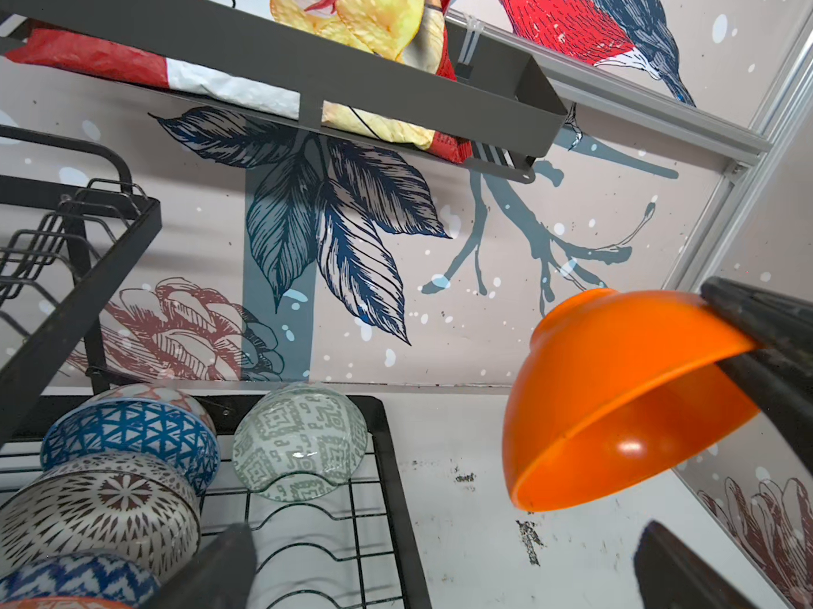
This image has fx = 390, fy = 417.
between the grey-green bowl at (299, 441) and the blue triangle bowl at (131, 434), the one farther from the fingertips is the grey-green bowl.
To line up with the gripper, the white lattice bowl at (94, 513) should be shifted sideways, as seen in the image, to the right.
